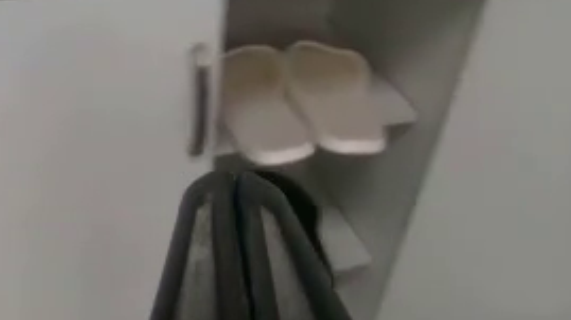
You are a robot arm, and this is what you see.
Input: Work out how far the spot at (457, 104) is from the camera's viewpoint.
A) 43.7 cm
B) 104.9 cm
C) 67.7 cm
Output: C) 67.7 cm
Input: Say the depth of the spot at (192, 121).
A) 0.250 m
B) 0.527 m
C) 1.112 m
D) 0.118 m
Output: B) 0.527 m
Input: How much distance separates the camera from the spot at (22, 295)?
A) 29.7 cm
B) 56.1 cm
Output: B) 56.1 cm
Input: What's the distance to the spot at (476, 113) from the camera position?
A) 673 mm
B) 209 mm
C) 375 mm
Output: A) 673 mm
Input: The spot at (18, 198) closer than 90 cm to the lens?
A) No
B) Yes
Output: B) Yes
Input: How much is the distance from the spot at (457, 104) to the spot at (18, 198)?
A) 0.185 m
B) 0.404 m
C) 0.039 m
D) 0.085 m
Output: B) 0.404 m
